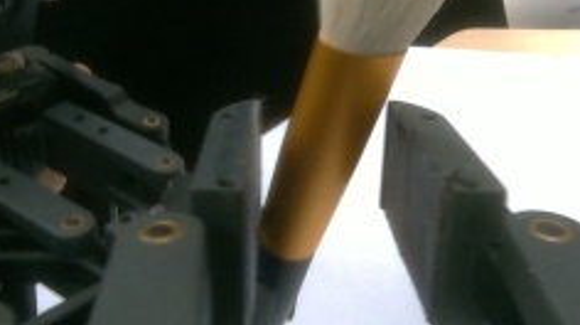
> How wide is the gold ferrule at (345,87), so I know how far to open the claw (inches)?
0.5 in
> How far away does the gold ferrule at (345,87) sit from the point where this was shot (inches)?
3.3 in
